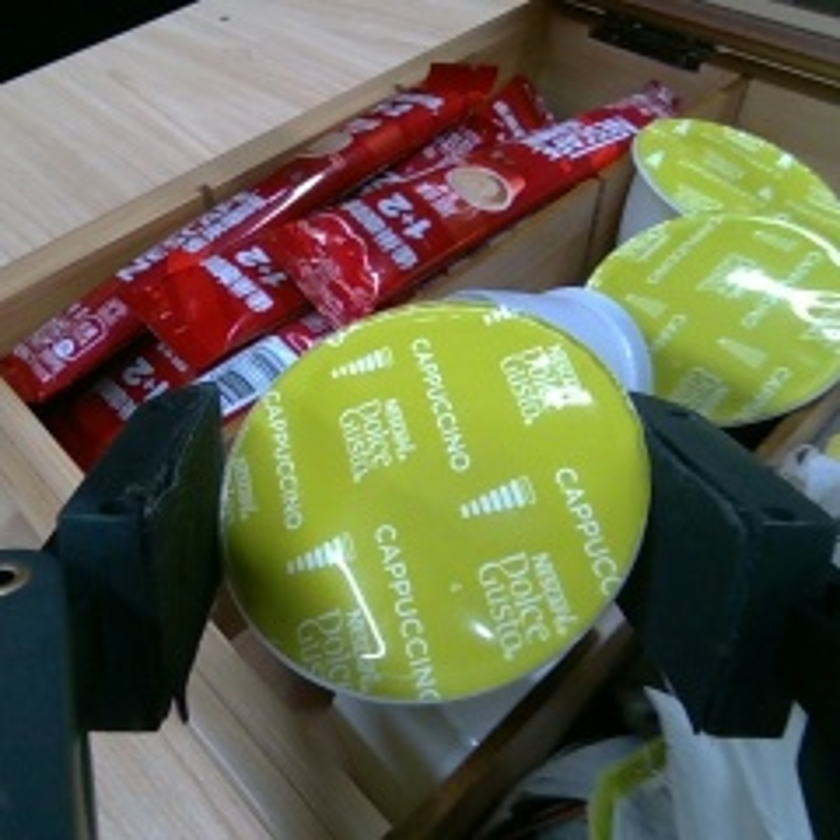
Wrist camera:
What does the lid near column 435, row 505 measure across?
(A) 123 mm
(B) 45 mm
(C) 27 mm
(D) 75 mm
(B)
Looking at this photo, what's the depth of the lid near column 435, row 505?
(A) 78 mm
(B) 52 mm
(A)
